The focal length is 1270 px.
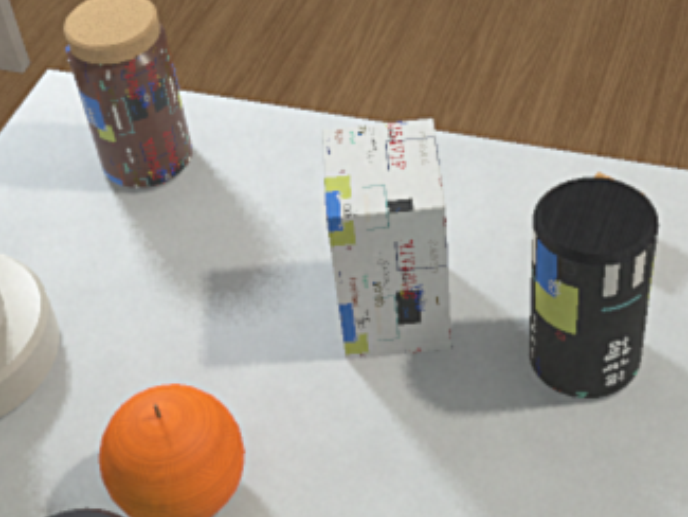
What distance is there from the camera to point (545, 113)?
7.546ft

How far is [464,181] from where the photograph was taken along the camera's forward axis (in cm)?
87.6

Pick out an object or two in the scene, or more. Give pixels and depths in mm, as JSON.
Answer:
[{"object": "box", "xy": [388, 238], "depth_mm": 703}]

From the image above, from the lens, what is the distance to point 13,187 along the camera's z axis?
2.996 ft

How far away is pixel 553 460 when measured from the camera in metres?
0.716

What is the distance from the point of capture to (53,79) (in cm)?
99.5

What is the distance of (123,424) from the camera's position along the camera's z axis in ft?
2.208

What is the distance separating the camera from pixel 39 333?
772mm
